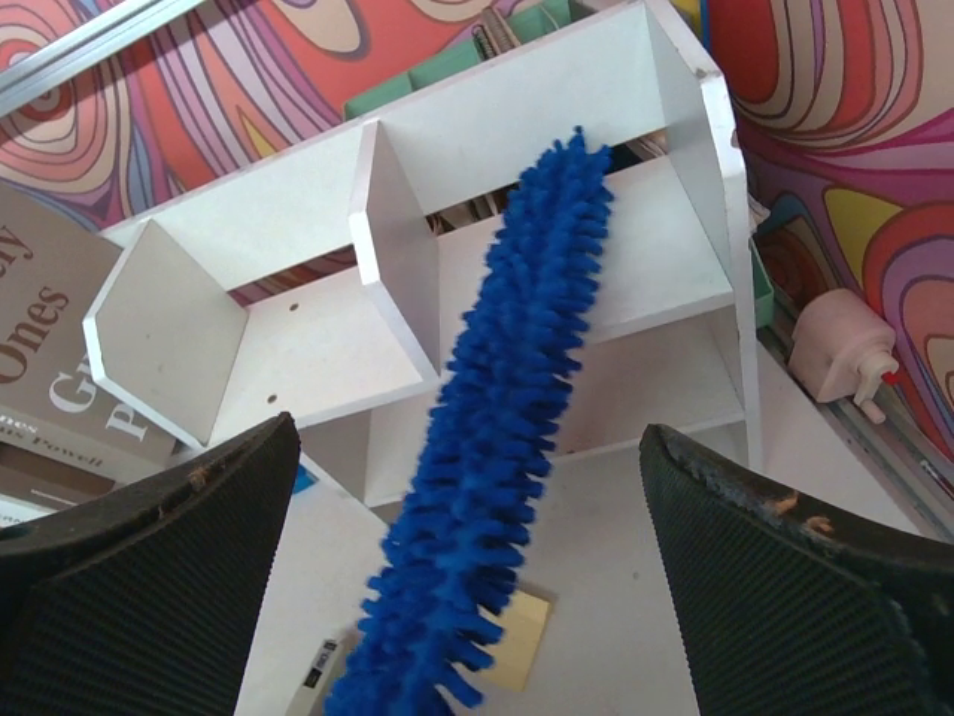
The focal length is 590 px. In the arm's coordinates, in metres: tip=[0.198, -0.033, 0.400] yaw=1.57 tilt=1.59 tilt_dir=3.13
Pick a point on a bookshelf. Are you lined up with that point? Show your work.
Bookshelf: pixel (346, 351)
Spot straight below the gripper: below the image
Offset right in the image ≈ -0.160 m
Offset up in the image ≈ 0.206 m
Image right, in the arm's axes = (cos(yaw), sin(yaw)) = (cos(1.57), sin(1.57)) = (0.001, 1.000)
Image up, in the arm's axes = (-sin(yaw), cos(yaw)) = (-1.000, 0.001)
Move = offset right × image right + offset up × image up = -0.160 × (0.001, 1.000) + 0.206 × (-1.000, 0.001) = (-0.206, -0.160) m
New position = tip + move = (0.198, -0.033) + (-0.206, -0.160) = (-0.008, -0.193) m
Length of the move = √((-0.206)² + (-0.160)²) = 0.261 m
Lined up (within 0.02 m)? 0.261 ≥ 0.02, so no
